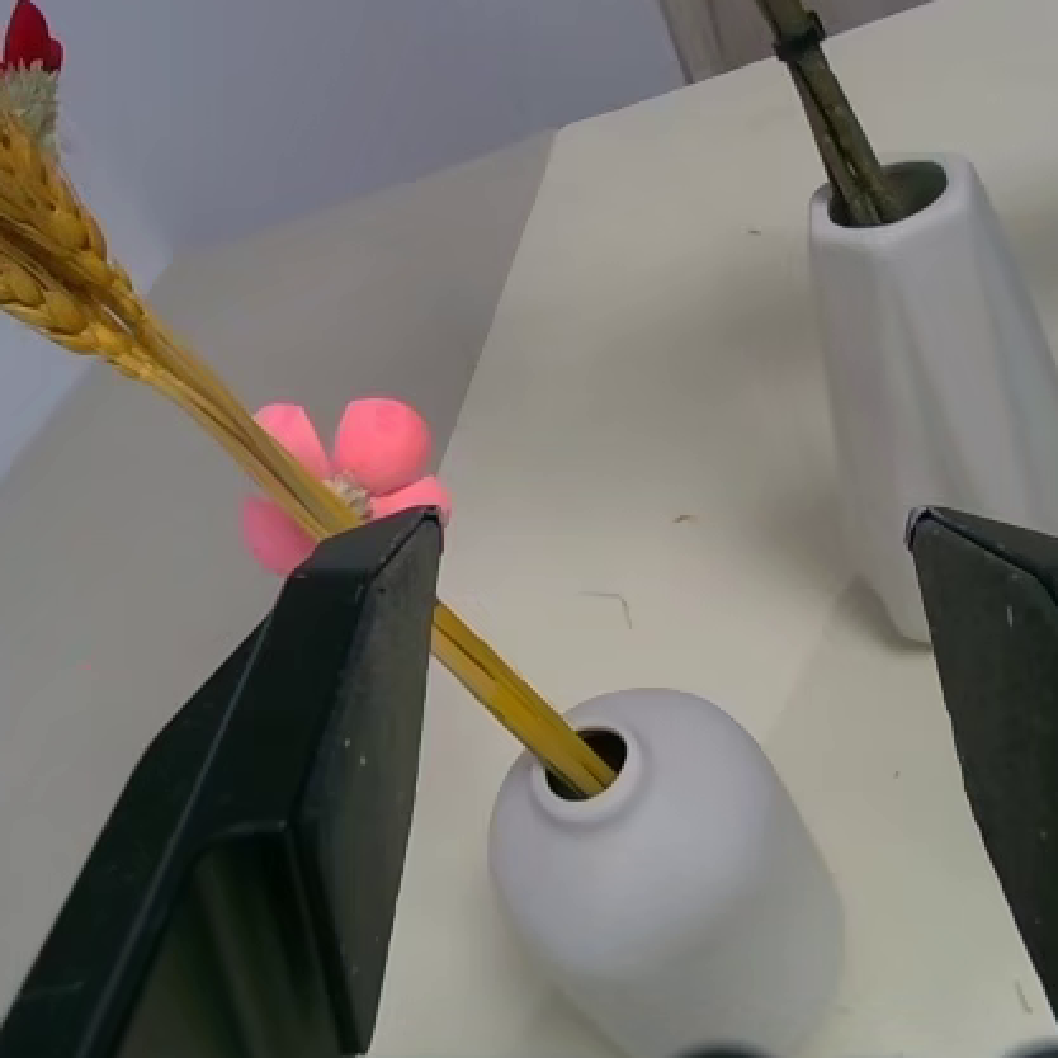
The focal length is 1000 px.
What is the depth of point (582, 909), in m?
0.214
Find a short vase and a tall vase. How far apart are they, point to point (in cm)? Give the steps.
Short vase: at (660, 874), depth ≈ 21.7 cm
Tall vase: at (945, 376), depth ≈ 26.2 cm
Offset across the image ≈ 13.8 cm
Depth offset = 26.2 - 21.7 = 4.5 cm
Total distance = √(offset across the image² + depth offset²) = √(13.8² + 4.5²) = 14.5 cm
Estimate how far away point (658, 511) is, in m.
0.430
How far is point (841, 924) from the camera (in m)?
0.272
